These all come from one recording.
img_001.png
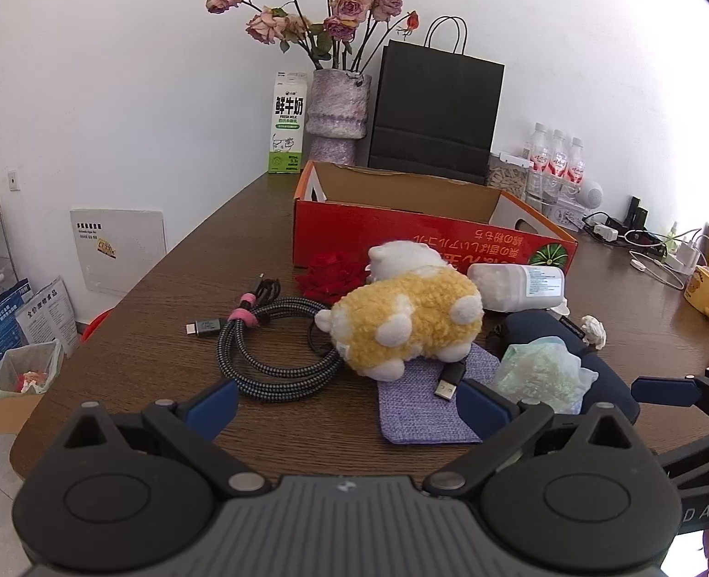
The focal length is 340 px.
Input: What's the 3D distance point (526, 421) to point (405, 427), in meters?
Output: 0.117 meters.
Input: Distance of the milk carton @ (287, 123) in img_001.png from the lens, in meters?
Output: 0.671 meters.
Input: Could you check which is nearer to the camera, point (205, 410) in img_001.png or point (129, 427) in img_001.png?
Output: Point (129, 427) in img_001.png.
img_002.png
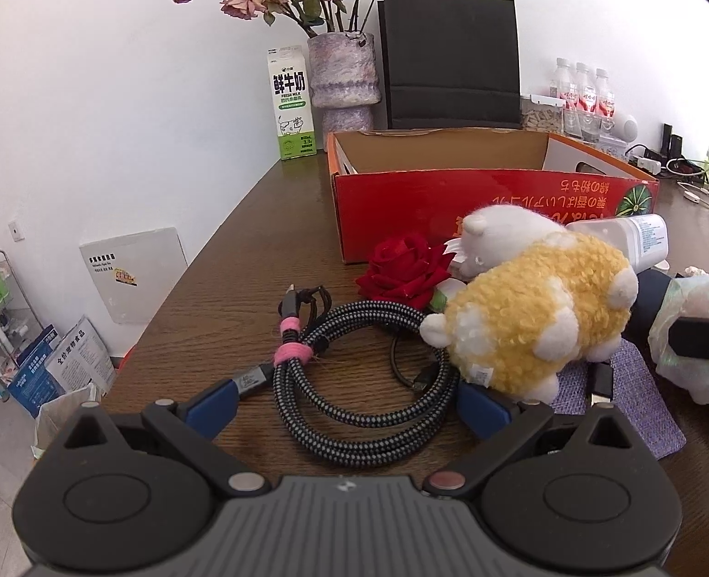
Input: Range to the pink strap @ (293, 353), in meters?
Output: 0.165 meters.
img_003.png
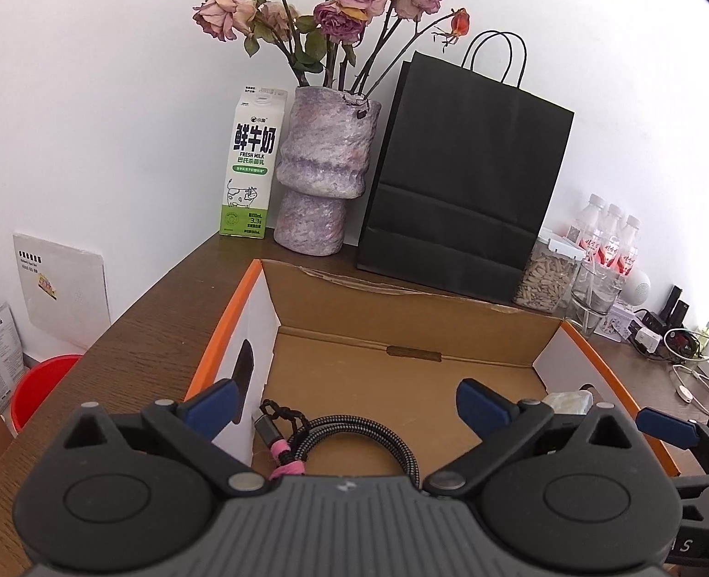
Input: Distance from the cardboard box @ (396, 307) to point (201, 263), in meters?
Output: 0.258 meters.
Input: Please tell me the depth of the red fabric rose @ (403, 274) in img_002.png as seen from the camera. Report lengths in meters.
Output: 0.199 meters.
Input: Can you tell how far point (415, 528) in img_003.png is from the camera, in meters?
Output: 0.045 meters.
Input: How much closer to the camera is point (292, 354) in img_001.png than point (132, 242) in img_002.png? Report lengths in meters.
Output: 0.615 meters.
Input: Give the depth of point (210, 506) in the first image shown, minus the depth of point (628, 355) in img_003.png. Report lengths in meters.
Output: -0.414 meters.
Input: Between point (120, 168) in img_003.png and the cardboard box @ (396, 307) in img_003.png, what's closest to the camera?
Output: The cardboard box @ (396, 307) in img_003.png.
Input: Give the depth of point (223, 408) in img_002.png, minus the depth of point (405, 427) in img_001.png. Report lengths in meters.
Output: -0.068 meters.
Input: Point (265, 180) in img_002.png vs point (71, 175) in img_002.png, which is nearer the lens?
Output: Point (265, 180) in img_002.png.
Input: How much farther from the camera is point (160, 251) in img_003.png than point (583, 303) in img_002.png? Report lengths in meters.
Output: 0.513 meters.
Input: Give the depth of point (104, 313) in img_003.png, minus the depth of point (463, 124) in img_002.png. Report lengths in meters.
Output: 0.134 meters.
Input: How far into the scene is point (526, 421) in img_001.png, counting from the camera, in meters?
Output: 0.080 meters.
